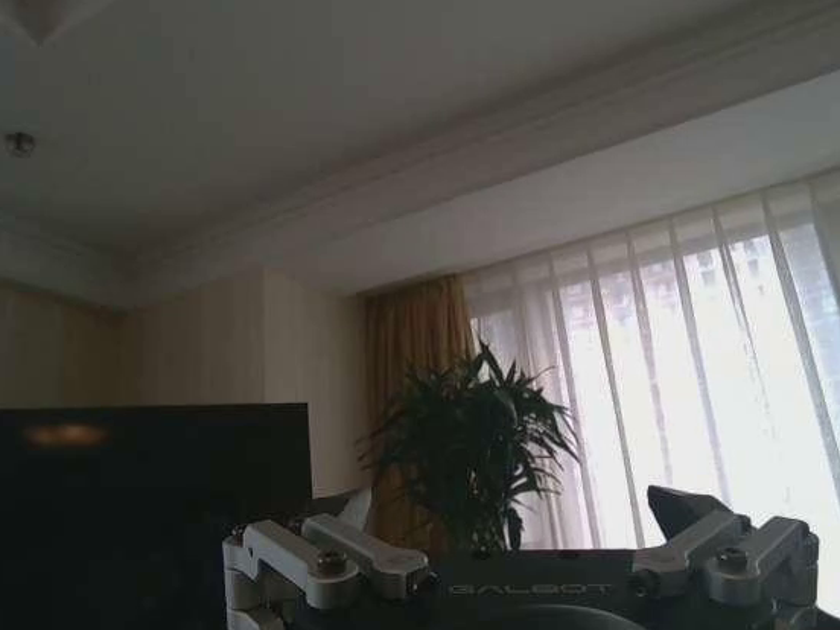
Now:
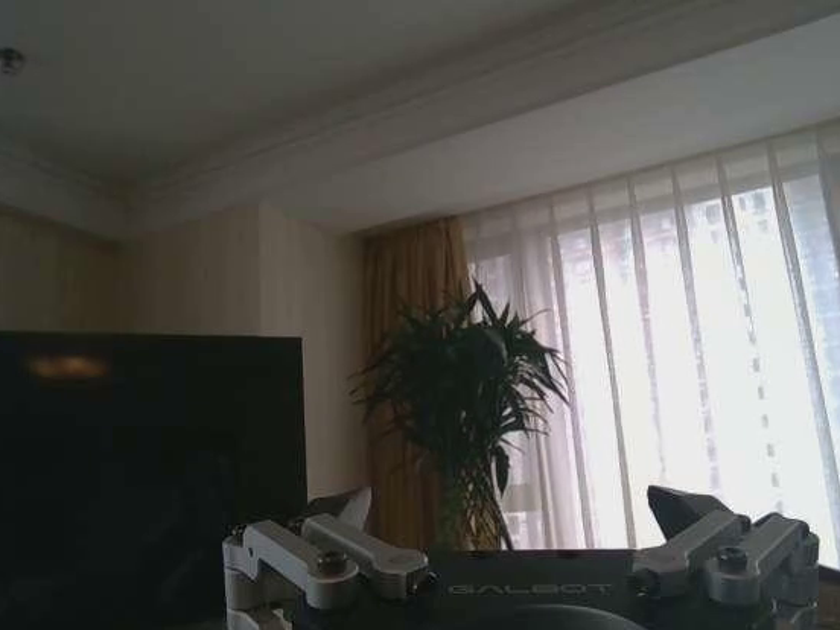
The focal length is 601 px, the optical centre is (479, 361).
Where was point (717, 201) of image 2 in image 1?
[715, 251]
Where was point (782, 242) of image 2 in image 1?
[783, 290]
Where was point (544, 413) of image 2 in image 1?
[554, 471]
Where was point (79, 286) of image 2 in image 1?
[83, 357]
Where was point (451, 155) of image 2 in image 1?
[452, 218]
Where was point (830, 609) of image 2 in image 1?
out of view
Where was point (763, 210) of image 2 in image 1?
[761, 259]
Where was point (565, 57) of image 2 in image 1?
[561, 121]
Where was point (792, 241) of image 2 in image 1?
[792, 289]
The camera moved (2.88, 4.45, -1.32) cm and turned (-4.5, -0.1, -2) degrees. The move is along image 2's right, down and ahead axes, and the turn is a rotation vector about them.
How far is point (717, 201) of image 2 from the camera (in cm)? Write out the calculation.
Same point in image 1: (715, 251)
Lens distortion: small
Without the rotation = (715, 251) rotated by (4.5, 0.1, 2) degrees = (725, 210)
Shift in y = 210 - 201 = 9 px, too small to triangulate
Depth by eye ≈ 247.7 cm
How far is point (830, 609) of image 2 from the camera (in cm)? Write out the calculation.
Same point in image 1: out of view, so can't triangulate
Depth by eye ≈ 151.7 cm
